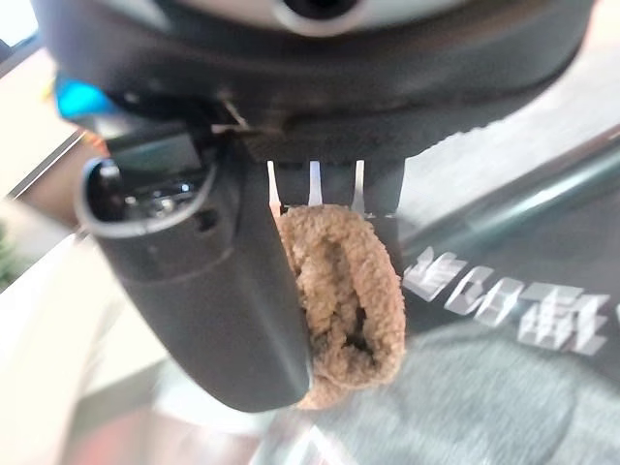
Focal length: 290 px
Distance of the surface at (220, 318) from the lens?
7 cm

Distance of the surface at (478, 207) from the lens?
17 cm

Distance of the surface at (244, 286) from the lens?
6 cm

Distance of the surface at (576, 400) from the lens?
11 cm

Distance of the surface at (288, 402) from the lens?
9 cm

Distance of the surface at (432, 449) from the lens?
13 cm

